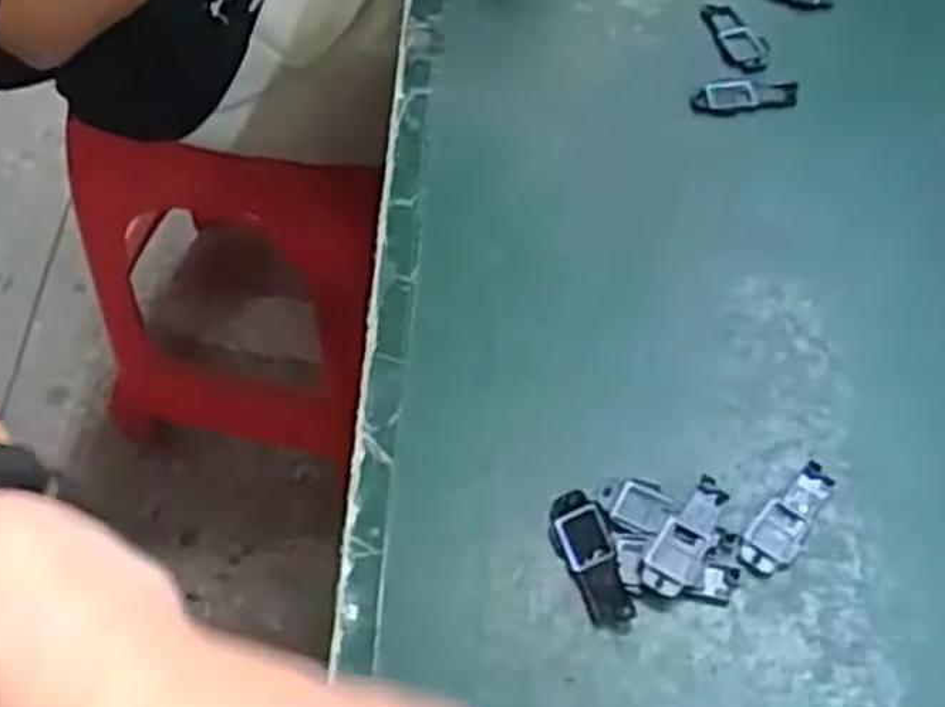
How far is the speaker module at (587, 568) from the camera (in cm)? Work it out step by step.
Edge pixels: (566, 492), (615, 631)
True size ≈ 4.2 cm
Size in the image = sqrt((615 - 566)^2 + (631 - 492)^2) = 147 px
Focal length ≈ 1110 px
Distance = focal length * true size / size in the image = 1110 * 4.2 / 147 = 31.7 cm
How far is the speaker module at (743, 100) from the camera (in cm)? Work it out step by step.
Edge pixels: (689, 99), (798, 98)
True size ≈ 4.2 cm
Size in the image = sqrt((798 - 689)^2 + (99 - 98)^2) = 109 px
Distance = focal length * true size / size in the image = 1110 * 4.2 / 109 = 42.8 cm
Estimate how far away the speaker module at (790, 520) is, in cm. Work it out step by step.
Edge pixels: (822, 466), (748, 572)
True size ≈ 3.7 cm
Size in the image = sqrt((822 - 748)^2 + (572 - 466)^2) = 129 px
Distance = focal length * true size / size in the image = 1110 * 3.7 / 129 = 31.8 cm
